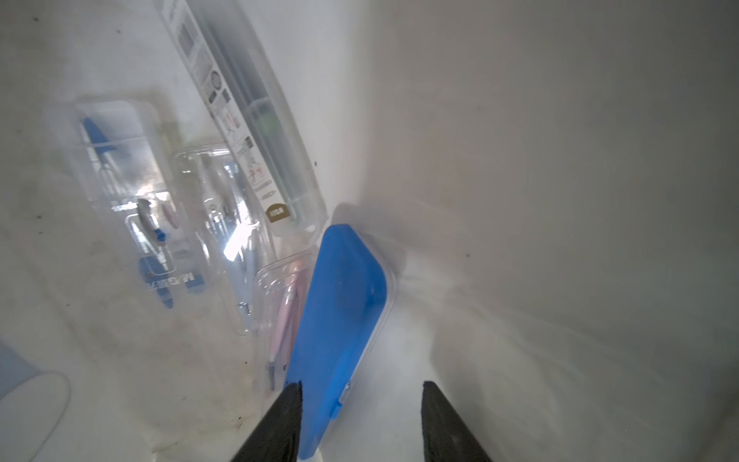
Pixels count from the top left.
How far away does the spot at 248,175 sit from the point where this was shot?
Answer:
13.9 centimetres
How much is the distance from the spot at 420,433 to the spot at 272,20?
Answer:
20.2 centimetres
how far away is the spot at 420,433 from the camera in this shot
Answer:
14.1 centimetres
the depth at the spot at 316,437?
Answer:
14.8 centimetres
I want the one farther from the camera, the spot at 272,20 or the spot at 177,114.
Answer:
the spot at 177,114
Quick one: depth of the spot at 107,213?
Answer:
14.6 centimetres
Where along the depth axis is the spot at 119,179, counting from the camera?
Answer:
14.2 centimetres
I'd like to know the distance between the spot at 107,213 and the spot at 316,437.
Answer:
16.8 centimetres
